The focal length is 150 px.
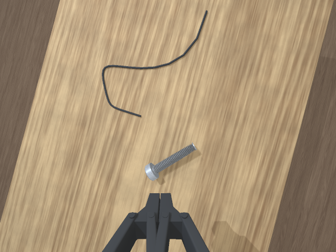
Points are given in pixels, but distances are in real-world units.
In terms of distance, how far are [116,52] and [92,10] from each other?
111 millimetres

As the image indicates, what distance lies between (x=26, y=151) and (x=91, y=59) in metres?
0.25

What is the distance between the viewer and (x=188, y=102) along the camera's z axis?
11.37 inches

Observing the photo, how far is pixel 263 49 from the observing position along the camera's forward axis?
0.896ft

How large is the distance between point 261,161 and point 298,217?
1213 millimetres

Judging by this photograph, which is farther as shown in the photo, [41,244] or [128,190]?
[41,244]

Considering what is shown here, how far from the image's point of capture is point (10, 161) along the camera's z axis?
140.8cm

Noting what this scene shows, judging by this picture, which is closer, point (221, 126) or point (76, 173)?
point (221, 126)

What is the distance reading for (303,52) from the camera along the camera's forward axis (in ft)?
0.86

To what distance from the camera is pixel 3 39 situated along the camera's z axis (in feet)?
4.85

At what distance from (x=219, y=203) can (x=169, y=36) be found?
1.078ft

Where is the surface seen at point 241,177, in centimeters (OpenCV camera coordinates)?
(13.1, 9.2, 27.0)

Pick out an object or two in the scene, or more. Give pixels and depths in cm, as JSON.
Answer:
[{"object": "bolt", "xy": [166, 162], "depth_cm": 26.9}]

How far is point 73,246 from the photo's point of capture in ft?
1.02

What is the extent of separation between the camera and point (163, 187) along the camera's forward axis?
11.38 inches

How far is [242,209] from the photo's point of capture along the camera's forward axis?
0.877 feet

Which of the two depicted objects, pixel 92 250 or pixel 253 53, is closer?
pixel 253 53

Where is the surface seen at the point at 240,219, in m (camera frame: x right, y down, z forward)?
(0.127, 0.165, 0.267)
